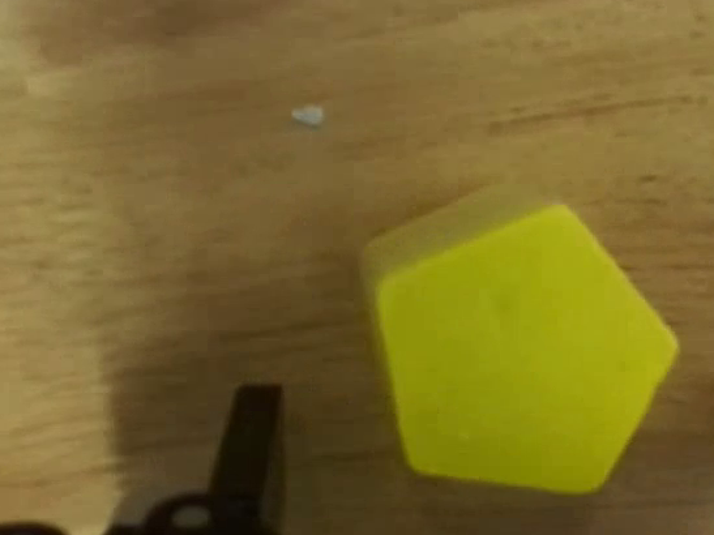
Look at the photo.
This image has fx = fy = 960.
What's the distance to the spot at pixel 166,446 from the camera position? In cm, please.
It's about 17.8 cm away.
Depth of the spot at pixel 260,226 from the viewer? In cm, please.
17.2 cm or so.
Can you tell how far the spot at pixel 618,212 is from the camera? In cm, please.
17.1 cm, roughly.
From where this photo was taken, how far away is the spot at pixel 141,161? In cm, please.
The camera is 17.0 cm from the spot at pixel 141,161.
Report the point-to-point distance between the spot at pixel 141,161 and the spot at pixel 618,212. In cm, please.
It's about 8.4 cm.
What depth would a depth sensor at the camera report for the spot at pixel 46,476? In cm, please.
It's about 17.9 cm away.
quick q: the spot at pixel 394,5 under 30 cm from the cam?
Yep
